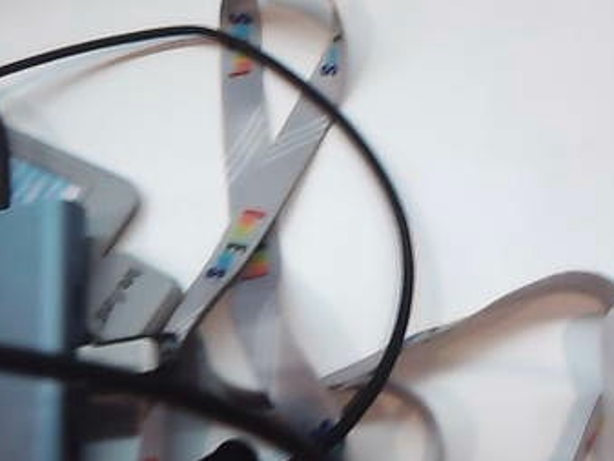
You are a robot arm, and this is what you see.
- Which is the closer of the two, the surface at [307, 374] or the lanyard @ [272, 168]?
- the surface at [307, 374]
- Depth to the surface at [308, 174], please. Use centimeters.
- 26.1 centimeters
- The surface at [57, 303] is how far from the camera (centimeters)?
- 23.0 centimeters
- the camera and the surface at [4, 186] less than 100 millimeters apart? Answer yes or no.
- no
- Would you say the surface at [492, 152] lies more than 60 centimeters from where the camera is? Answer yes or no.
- no
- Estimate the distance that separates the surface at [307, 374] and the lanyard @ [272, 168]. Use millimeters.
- 74 millimeters
